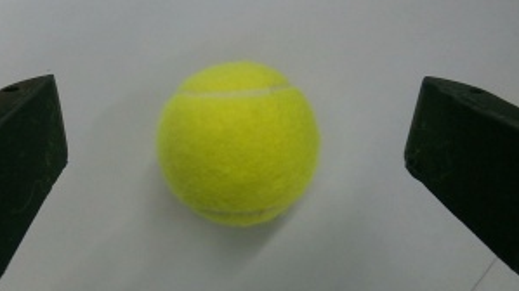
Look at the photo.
Q: open gripper how much for the tennis ball at column 238, row 134?
a. 13 cm
b. 28 cm
c. 6 cm
d. 3 cm
A: c.
